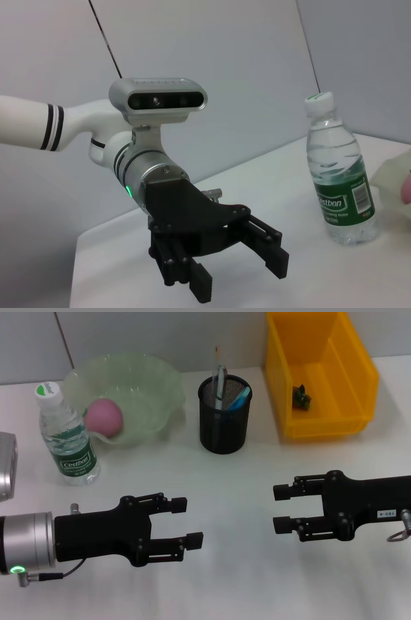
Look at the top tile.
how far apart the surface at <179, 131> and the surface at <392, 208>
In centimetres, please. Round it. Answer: 50cm
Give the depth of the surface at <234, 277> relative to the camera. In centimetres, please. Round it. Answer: 49cm
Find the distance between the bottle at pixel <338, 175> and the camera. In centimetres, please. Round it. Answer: 44cm
